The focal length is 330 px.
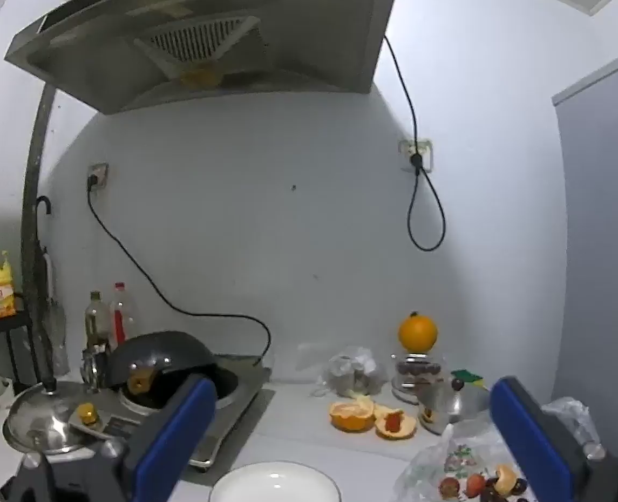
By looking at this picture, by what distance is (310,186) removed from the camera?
0.887 metres

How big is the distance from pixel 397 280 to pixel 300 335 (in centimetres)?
30.2

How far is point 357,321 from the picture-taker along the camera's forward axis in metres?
0.872

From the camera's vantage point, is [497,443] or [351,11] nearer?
[497,443]

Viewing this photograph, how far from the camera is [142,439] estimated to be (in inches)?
2.92

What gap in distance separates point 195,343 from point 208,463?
37.4cm

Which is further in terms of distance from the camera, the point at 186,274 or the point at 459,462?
the point at 186,274

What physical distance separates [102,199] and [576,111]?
1.370 metres

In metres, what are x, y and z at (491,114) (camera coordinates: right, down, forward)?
(0.547, -0.444, 0.857)

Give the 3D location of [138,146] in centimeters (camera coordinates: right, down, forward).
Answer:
(-55.0, -34.3, 92.6)

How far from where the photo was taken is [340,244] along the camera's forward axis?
87.9 centimetres

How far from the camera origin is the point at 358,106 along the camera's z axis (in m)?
0.884

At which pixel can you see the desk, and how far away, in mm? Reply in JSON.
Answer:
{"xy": [298, 424], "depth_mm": 639}

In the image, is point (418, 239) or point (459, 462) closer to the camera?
point (459, 462)

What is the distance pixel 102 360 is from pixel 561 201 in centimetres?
146.0

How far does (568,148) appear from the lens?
0.607 meters

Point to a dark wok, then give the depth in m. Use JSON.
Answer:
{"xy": [163, 363], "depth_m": 0.617}

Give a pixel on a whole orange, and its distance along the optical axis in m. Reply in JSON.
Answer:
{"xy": [418, 332], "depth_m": 0.710}

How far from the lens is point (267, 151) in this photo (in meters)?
0.897

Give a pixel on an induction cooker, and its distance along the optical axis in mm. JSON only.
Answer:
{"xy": [228, 421], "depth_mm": 500}

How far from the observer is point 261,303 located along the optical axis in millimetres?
889

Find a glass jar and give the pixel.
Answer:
(418,371)

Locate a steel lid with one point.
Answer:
(42, 418)
